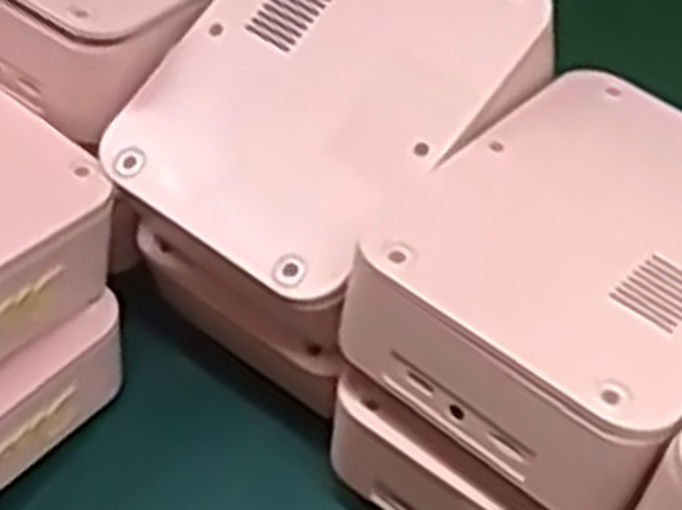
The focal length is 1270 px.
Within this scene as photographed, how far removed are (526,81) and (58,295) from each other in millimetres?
162

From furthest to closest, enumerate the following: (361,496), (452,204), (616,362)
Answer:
(361,496)
(452,204)
(616,362)

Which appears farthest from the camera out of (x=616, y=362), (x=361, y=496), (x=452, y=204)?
(x=361, y=496)

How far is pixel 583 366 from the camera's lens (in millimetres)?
329

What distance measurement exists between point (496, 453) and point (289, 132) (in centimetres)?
11.6

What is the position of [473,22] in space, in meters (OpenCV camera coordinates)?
(0.040, -0.071, 0.396)

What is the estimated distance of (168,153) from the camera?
398 millimetres

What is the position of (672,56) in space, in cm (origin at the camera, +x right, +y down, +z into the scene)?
(15.8, -9.5, 63.1)

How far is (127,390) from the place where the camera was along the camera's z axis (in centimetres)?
45.8

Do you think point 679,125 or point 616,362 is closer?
point 616,362

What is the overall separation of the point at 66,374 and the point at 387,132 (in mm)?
134

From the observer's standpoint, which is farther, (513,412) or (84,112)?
(84,112)

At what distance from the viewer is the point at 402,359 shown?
0.359 meters

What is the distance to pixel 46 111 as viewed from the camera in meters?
0.422

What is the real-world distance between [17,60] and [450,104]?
0.144 m

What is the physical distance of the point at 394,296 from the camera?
0.350 m

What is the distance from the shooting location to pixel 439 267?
350 mm

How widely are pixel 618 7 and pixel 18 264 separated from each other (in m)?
0.366

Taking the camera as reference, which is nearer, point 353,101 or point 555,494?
point 555,494

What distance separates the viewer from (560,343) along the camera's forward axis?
1.092 feet

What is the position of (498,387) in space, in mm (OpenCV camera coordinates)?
(41, 35, 339)

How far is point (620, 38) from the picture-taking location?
2.061ft

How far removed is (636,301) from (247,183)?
0.119 m
